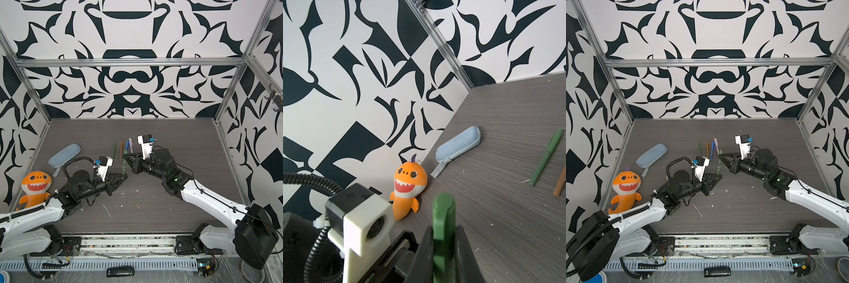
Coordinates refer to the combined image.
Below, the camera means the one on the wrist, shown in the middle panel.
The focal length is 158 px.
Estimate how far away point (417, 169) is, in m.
0.547
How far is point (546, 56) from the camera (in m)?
0.495
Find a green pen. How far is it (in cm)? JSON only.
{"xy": [546, 157], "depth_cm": 34.8}
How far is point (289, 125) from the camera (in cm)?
49.0
